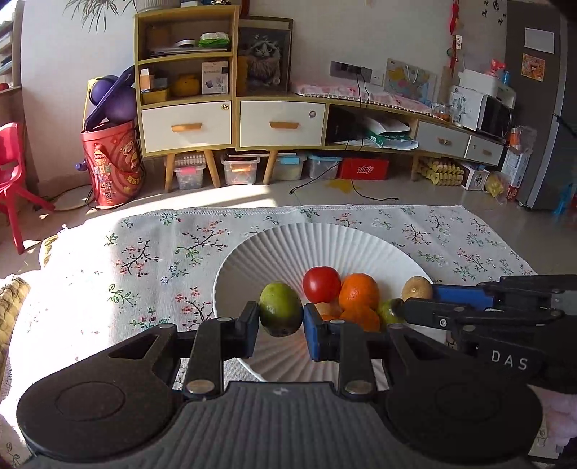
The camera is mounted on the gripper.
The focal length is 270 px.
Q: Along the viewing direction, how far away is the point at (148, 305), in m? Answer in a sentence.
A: The point at (148, 305) is at a depth of 0.241 m.
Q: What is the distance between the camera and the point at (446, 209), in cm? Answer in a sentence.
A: The point at (446, 209) sits 48.7 cm from the camera.
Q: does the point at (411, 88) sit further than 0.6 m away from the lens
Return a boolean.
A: True
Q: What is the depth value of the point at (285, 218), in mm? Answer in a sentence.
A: The distance between the lens and the point at (285, 218) is 378 mm.
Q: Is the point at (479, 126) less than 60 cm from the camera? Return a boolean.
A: False
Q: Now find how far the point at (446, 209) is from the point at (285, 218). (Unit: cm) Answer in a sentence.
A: Taking depth into account, the point at (285, 218) and the point at (446, 209) are 36.3 cm apart.
